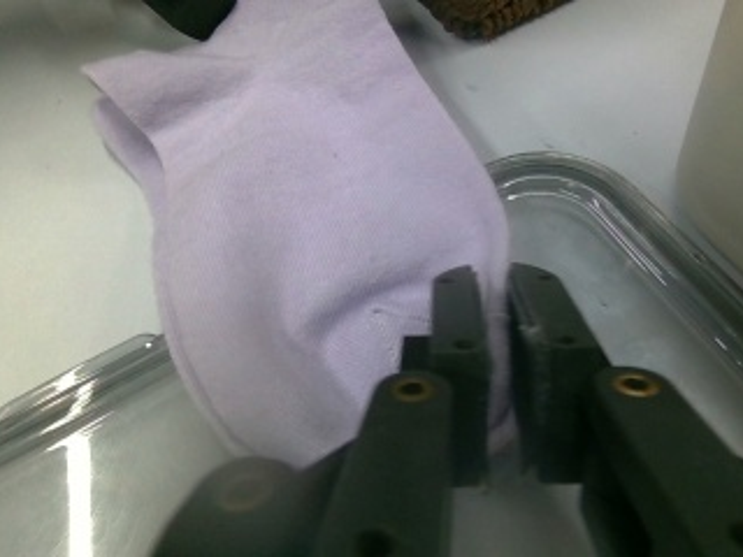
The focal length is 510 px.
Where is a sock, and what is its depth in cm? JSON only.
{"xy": [307, 233], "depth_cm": 11.6}
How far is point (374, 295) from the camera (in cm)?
10.5
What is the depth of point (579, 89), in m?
0.160
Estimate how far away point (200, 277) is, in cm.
11.1
